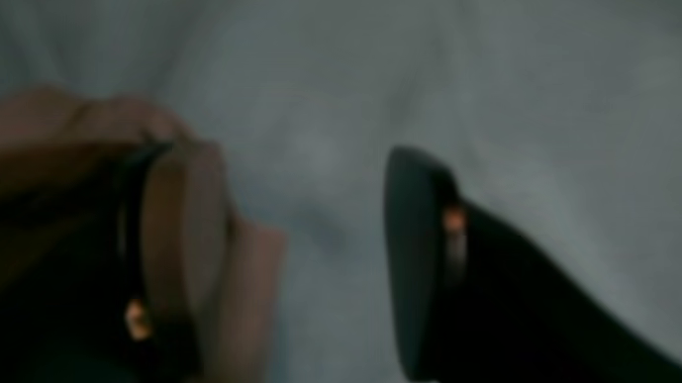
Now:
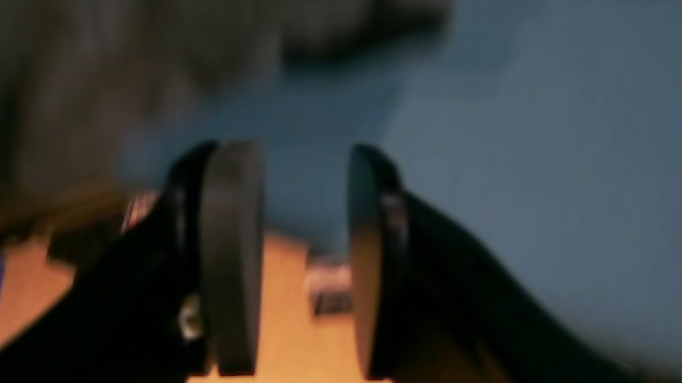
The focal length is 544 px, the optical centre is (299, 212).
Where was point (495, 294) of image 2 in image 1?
on the gripper
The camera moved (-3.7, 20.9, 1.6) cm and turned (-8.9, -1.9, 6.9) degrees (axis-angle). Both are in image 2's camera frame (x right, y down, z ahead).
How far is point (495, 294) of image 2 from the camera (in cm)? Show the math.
In image 1: it moves with the camera, so can't triangulate
Depth by eye ≈ 7.3 cm
